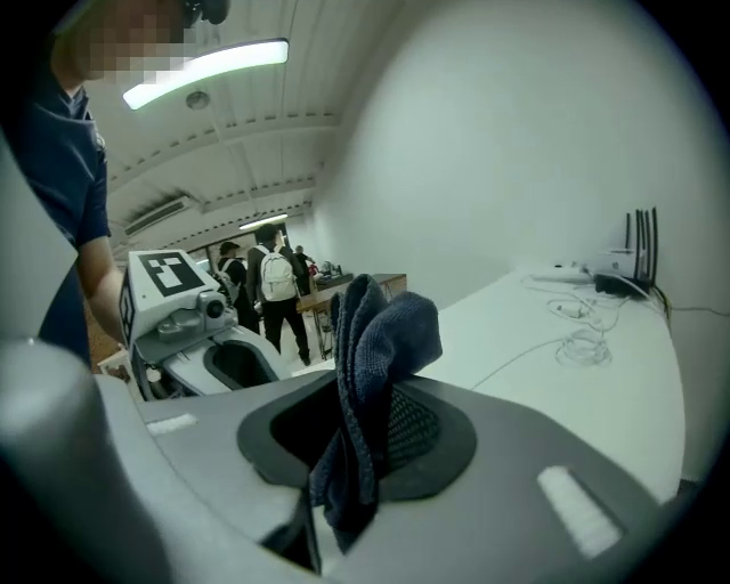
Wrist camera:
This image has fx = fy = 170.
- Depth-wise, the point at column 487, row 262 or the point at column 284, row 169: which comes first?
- the point at column 487, row 262
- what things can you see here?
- cloth, two grippers, white table, router with antennas, cables, people, white backpack, ceiling lights
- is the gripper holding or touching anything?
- yes, it seems to be holding a bunched dark blue cloth.
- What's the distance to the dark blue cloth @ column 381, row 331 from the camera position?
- 8.9 cm
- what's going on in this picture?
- a fisheye view from a gripper shows a dark blue cloth up close, with a white table to the right and people in the room behind.
